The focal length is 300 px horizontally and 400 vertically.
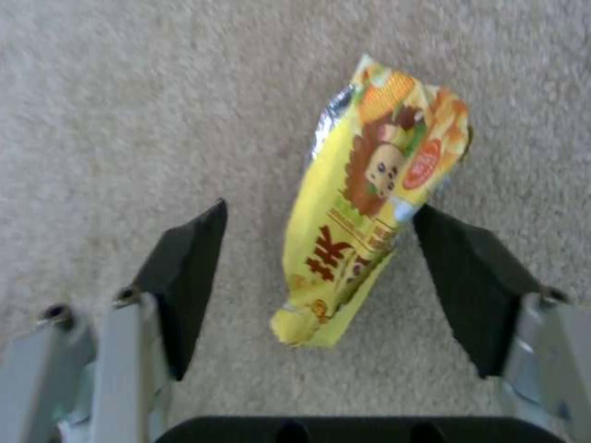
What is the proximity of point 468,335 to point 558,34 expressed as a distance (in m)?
0.105

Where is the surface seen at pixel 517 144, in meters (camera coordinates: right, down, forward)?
(0.094, -0.024, 0.127)

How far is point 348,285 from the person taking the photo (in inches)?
4.76

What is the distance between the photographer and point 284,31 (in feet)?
0.511

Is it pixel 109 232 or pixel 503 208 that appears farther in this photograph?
pixel 109 232

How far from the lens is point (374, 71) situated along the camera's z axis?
12.7 centimetres

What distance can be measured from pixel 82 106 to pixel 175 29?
7.1 centimetres

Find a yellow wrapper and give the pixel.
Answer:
[369, 203]

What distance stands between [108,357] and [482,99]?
154 millimetres

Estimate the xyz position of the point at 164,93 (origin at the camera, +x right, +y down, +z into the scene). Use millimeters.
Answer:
(-76, -54, 171)

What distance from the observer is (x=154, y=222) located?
170mm

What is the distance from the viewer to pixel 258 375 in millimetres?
151

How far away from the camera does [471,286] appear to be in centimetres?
9.7

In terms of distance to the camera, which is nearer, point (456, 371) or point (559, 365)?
point (559, 365)

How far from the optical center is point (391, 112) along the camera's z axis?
119 mm

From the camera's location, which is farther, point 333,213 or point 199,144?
point 199,144

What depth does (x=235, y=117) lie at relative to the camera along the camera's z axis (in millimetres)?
160

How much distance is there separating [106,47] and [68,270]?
0.106 metres
